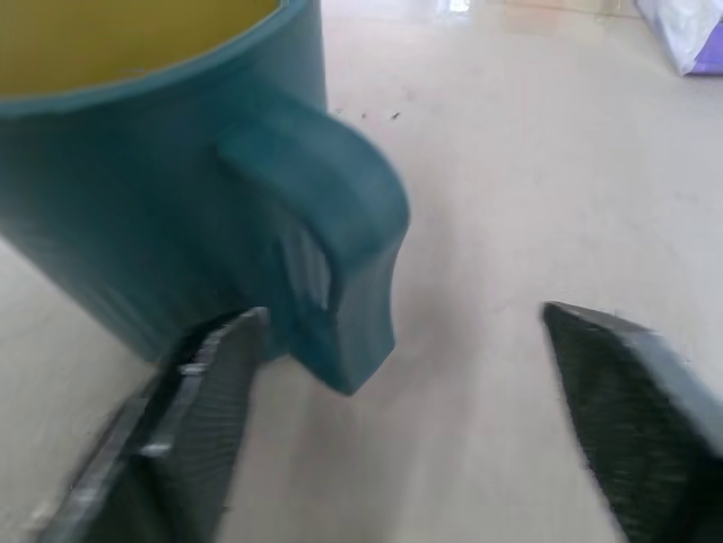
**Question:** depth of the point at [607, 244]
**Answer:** 15.6 centimetres.

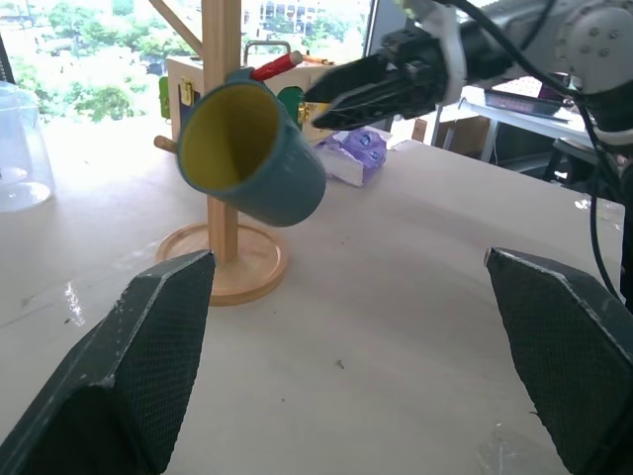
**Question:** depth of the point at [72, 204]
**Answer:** 45.0 centimetres.

